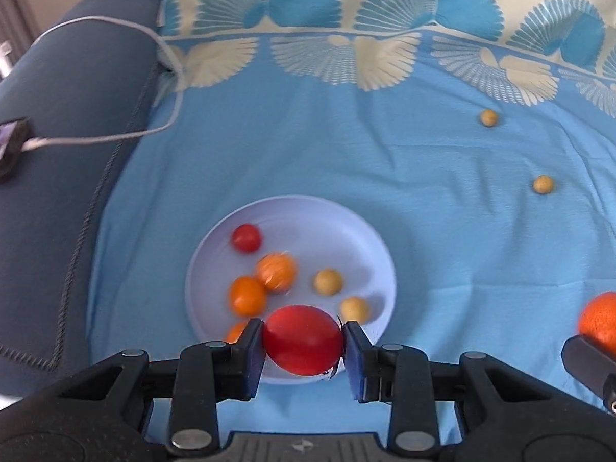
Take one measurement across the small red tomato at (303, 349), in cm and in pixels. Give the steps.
Real span ≈ 2.6 cm
Edge pixels: (303, 305), (303, 375)
Span in pixels = 375 - 305 = 70 px
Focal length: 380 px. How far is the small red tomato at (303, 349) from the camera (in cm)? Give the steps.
Depth = focal length * real span / span in pixels = 380 * 2.6 / 70 = 14.1 cm
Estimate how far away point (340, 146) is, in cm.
47.8
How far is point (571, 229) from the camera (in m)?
0.403
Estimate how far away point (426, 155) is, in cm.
47.1
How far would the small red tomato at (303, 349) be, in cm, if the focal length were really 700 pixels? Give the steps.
Depth = focal length * real span / span in pixels = 700 * 2.6 / 70 = 26.0 cm
